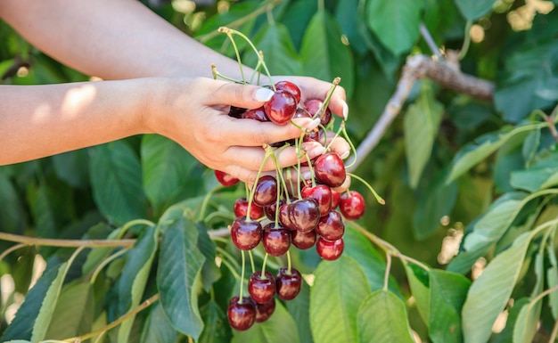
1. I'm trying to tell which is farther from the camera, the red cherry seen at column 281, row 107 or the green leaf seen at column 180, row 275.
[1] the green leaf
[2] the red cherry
[1] the green leaf
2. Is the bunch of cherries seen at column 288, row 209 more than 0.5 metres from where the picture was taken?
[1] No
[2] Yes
[2] Yes
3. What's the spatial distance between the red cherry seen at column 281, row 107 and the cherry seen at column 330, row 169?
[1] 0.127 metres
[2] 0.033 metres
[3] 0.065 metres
[3] 0.065 metres
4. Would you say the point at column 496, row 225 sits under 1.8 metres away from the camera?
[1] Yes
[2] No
[1] Yes
